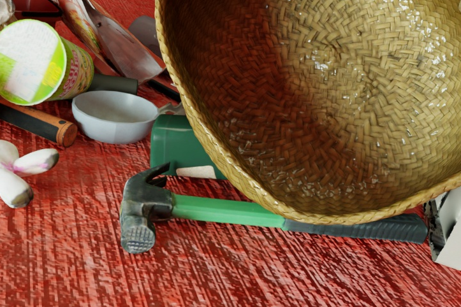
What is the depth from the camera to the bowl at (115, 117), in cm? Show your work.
Opposite edges: (72, 113), (158, 113)
Physical span across the line of sight ≈ 10.7 cm
Span in pixels = 158 - 72 = 86 px
Focal length ≈ 590 px
Depth = focal length · physical span / span in pixels = 590 · 10.7 / 86 = 73.4 cm
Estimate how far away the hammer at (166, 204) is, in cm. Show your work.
Opposite edges: (120, 233), (423, 221)
Physical span across the line of sight ≈ 30.7 cm
Span in pixels = √((423 - 120)² + (233 - 221)²) = 303 px
Depth = focal length · physical span / span in pixels = 590 · 30.7 / 303 = 59.8 cm
